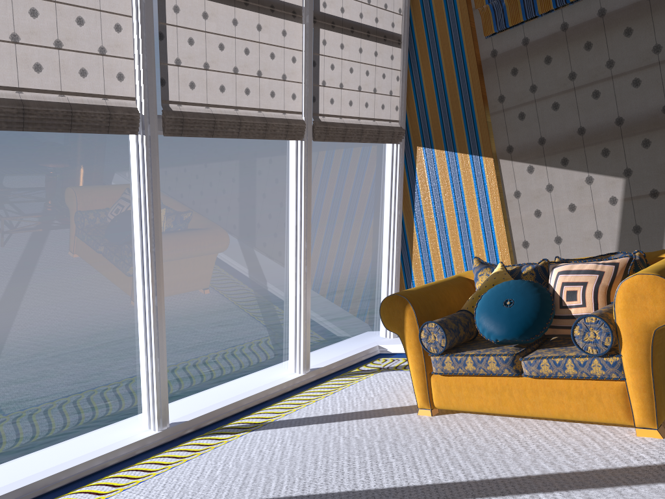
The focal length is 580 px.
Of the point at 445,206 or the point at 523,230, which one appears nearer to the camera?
the point at 523,230

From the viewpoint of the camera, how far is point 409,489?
2729mm

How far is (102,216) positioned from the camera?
24.7 metres

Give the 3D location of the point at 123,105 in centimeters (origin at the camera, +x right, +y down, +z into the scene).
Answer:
(-142, -96, 370)

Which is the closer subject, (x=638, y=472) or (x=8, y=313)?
(x=638, y=472)

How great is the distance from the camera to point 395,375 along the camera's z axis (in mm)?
4998

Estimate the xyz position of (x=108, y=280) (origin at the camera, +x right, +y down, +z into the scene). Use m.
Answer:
(-10.08, 1.06, 24.59)

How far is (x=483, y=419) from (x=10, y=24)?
11.6 ft

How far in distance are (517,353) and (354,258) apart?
91.1 ft

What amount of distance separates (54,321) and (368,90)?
2178 centimetres

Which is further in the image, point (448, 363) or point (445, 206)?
point (445, 206)

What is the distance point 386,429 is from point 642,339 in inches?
63.4

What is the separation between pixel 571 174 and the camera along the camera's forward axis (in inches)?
199

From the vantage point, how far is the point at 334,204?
30.6 metres

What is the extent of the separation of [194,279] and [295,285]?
890 inches

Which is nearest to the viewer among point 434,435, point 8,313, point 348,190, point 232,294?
point 434,435

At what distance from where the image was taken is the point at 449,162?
227 inches

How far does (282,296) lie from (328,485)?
26.4 meters

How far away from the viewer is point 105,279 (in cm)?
2451

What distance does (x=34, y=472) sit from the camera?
650cm

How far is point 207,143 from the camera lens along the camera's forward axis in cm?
2770

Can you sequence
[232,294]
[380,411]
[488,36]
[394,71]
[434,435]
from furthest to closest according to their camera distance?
[232,294], [394,71], [488,36], [380,411], [434,435]

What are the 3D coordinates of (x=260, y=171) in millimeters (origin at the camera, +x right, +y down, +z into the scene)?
(-4233, -4177, 28735)
